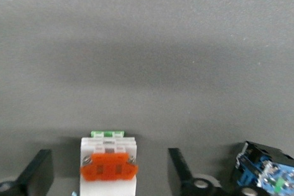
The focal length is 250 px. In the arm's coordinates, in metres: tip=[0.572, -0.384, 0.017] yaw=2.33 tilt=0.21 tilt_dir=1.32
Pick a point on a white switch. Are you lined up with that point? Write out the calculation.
White switch: at (109, 169)
Spot straight below the gripper: (110, 168)
Gap right in the picture ≈ -0.001 m
Gap up in the picture ≈ 0.006 m
Picture right, in the arm's axes = (cos(yaw), sin(yaw)) = (cos(2.33), sin(2.33)) = (-0.688, 0.725)
Picture up, in the arm's axes = (-sin(yaw), cos(yaw)) = (-0.725, -0.688)
Move = gap right * picture right + gap up * picture up = -0.001 * (-0.688, 0.725) + 0.006 * (-0.725, -0.688) = (-0.004, -0.005) m
Goal = tip + move = (0.572, -0.384) + (-0.004, -0.005) = (0.568, -0.389) m
Length of the move = sqrt((-0.004)^2 + (-0.005)^2) = 0.006 m
Lined up (within 0.02 m)? 0.006 < 0.02, so yes
